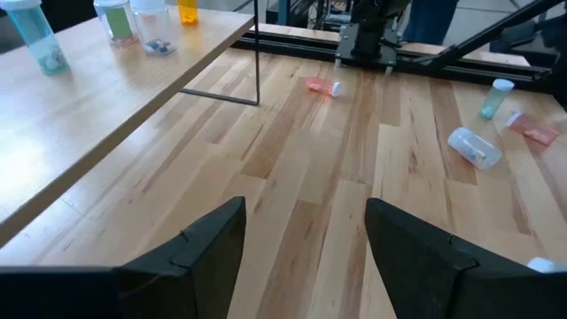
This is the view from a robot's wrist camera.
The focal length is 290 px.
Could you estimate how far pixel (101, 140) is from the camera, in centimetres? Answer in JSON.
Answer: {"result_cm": 19.6}
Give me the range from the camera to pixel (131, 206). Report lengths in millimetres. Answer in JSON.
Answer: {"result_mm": 333}
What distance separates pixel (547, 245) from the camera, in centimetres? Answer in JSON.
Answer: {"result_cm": 30.6}
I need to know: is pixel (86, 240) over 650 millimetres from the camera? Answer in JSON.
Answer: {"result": false}
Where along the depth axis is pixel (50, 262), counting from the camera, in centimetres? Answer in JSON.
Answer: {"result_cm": 28.1}
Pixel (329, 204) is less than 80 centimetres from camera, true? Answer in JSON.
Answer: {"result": true}
